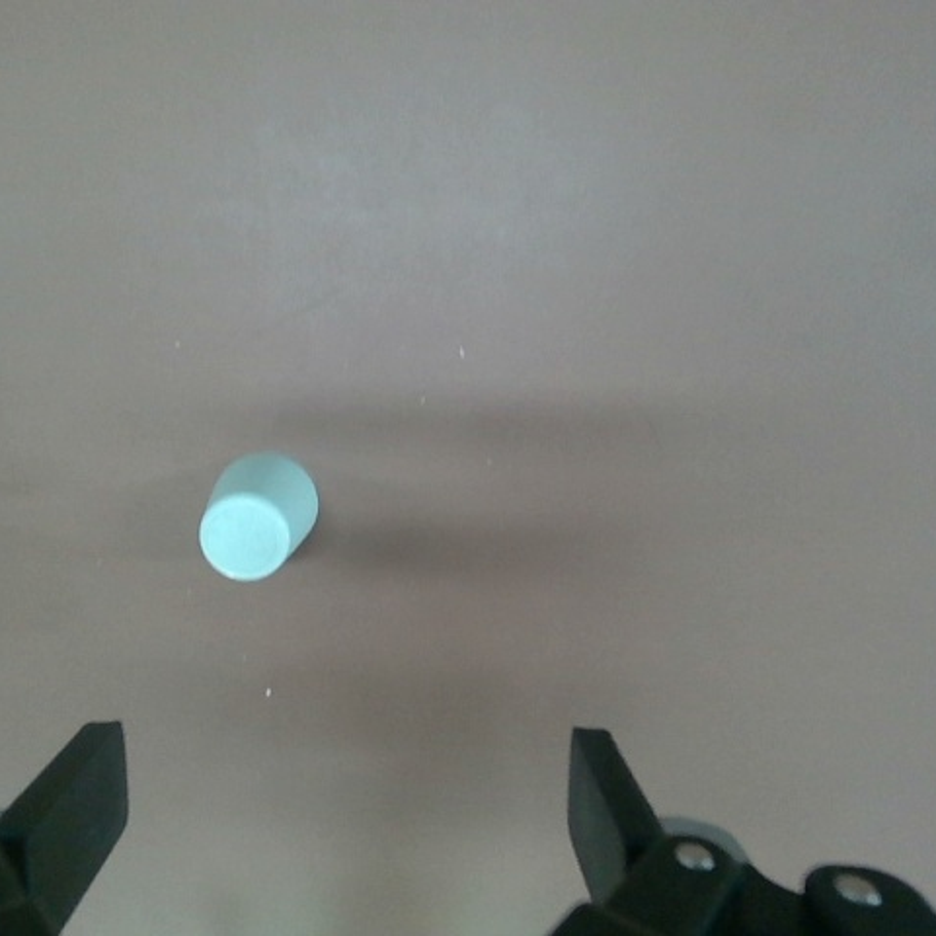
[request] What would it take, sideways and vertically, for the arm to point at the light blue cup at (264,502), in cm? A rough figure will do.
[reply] The move is 7 centimeters to the left and 1 centimeter up.
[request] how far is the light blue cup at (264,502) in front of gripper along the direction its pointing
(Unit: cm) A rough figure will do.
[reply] Approximately 31 centimeters.
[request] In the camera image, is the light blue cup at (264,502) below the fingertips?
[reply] No.
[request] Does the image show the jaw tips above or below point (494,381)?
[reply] The jaw tips appear below point (494,381) in the image.
